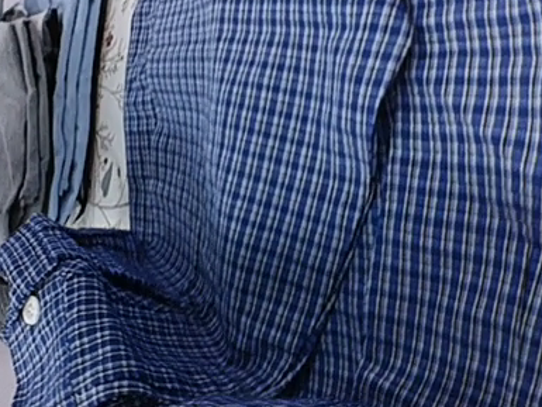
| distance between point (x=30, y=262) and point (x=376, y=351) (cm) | 16.0 |
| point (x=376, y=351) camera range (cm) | 16.6 |
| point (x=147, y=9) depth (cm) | 28.3 |
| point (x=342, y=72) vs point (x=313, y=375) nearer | point (x=342, y=72) |
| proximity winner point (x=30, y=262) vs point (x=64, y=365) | point (x=64, y=365) |
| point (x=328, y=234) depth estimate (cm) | 17.7 |
